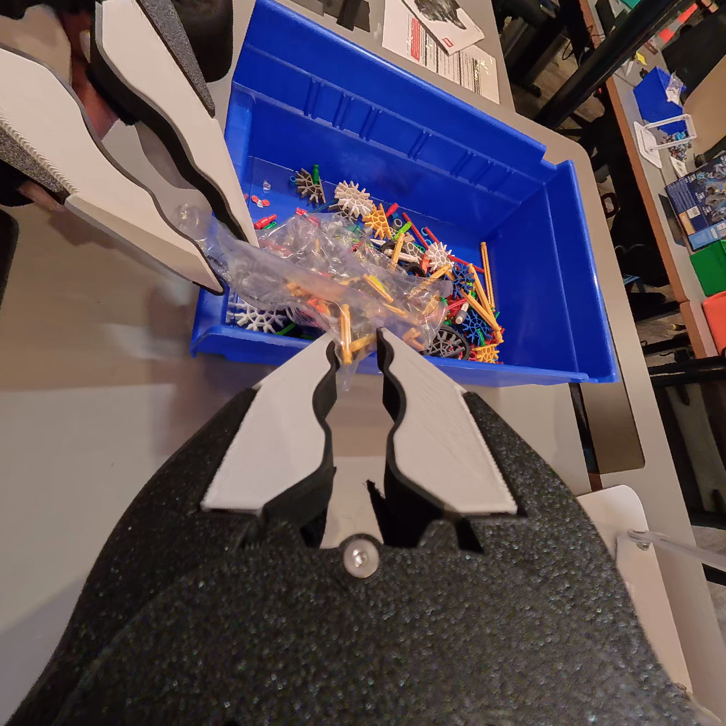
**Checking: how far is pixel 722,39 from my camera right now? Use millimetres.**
1840 mm.

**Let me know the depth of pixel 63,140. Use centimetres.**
10.7 cm.

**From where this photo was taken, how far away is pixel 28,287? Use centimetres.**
18.8 cm.

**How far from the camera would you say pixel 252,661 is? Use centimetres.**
4.1 cm.

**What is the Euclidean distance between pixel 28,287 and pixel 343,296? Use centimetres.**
20.7 cm.

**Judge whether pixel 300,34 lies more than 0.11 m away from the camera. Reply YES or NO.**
YES.

